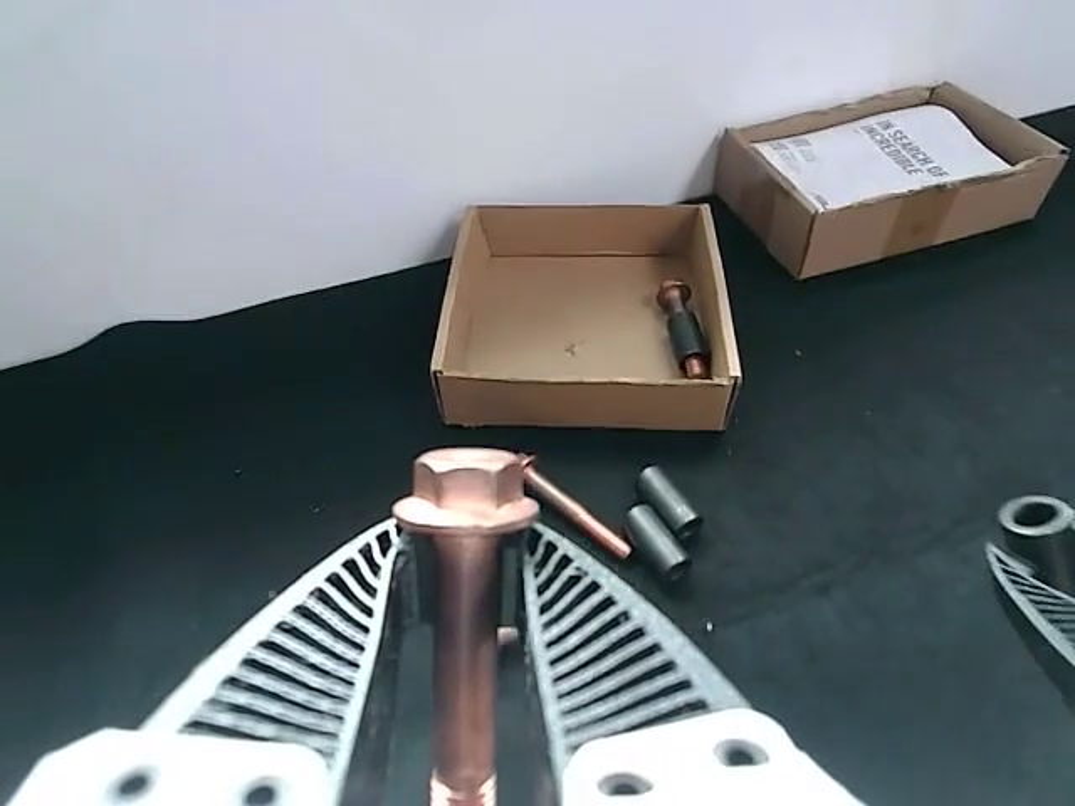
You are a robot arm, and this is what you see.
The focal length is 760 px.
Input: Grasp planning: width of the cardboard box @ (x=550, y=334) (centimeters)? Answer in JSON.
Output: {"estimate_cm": 15.8}
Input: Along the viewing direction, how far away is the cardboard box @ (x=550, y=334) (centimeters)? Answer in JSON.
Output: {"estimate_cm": 45.7}
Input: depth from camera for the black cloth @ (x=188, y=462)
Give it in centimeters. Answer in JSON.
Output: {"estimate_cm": 38.9}
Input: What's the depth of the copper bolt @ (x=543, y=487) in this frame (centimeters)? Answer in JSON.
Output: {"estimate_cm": 37.6}
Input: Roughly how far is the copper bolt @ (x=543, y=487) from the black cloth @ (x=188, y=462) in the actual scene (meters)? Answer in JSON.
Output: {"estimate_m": 0.181}
